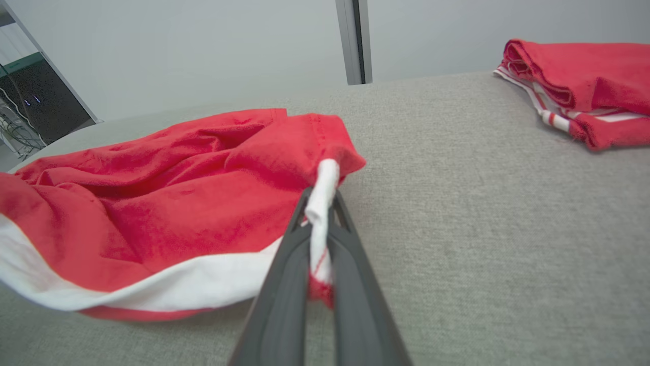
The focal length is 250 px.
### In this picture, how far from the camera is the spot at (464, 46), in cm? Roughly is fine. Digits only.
53

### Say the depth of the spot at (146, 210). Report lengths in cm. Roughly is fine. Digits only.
16

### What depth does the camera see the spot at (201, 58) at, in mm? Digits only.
689

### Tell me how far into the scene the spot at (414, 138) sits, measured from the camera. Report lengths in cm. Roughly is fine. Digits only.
21

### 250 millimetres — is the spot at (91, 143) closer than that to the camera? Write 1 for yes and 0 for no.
0

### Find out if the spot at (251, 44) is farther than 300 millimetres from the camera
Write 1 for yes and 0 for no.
1

